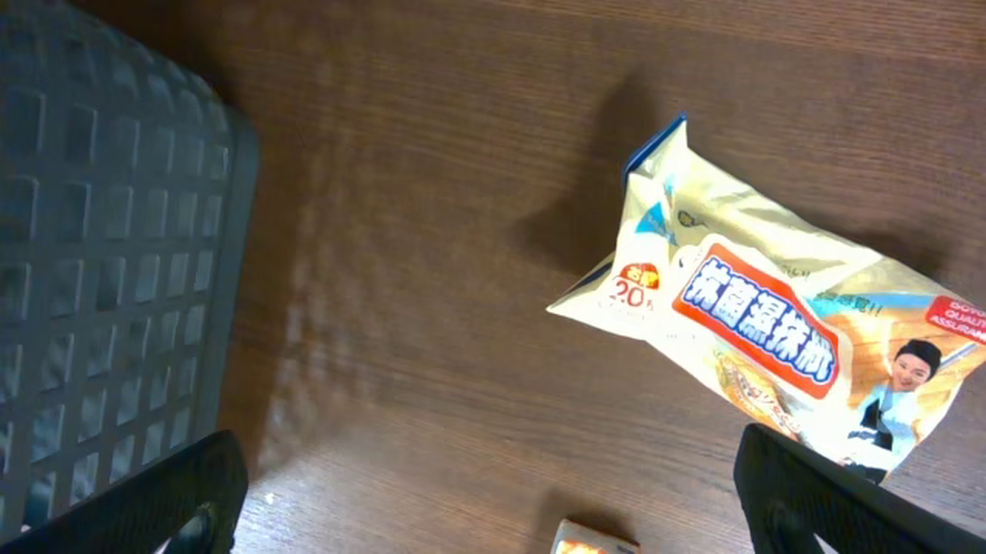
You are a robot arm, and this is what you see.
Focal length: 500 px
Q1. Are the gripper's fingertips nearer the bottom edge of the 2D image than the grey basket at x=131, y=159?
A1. yes

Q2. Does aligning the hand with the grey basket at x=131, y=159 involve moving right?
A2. no

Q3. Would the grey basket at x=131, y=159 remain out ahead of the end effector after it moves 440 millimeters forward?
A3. no

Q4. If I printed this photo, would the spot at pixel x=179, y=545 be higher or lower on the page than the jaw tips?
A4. lower

